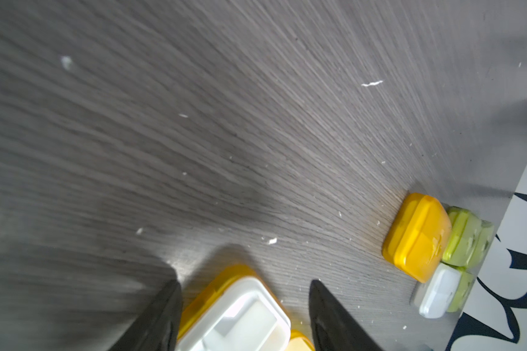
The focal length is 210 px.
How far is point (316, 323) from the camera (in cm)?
8.5
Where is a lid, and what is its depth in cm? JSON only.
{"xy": [434, 294], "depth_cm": 26.4}
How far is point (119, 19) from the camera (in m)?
0.065
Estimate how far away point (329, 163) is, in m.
0.131
